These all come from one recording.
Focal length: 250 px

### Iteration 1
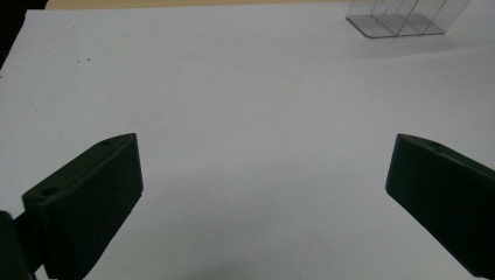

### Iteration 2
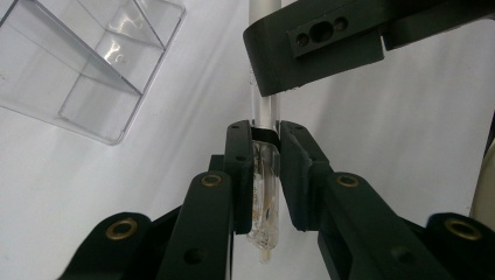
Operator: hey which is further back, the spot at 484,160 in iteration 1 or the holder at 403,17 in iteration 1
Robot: holder at 403,17 in iteration 1
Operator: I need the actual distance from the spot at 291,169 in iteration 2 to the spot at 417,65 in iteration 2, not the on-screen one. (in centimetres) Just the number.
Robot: 15.6
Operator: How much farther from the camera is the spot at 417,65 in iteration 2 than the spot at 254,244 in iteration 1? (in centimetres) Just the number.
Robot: 4.2
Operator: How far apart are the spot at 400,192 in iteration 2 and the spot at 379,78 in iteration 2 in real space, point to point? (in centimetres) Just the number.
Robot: 8.2
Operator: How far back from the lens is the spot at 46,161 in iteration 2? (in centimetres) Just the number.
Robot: 18.5
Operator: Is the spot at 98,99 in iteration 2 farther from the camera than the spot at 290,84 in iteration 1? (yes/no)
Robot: no
